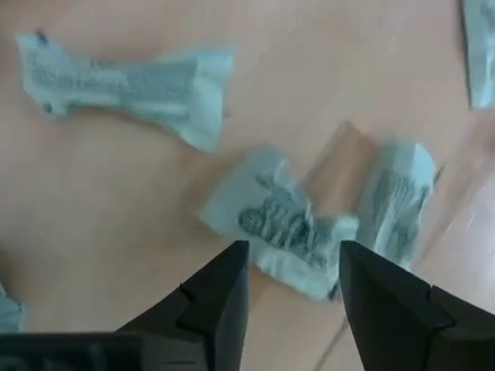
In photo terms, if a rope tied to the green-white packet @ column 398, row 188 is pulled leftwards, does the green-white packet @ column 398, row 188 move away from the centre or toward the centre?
toward the centre

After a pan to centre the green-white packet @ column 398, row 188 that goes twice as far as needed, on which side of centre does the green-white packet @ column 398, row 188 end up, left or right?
left

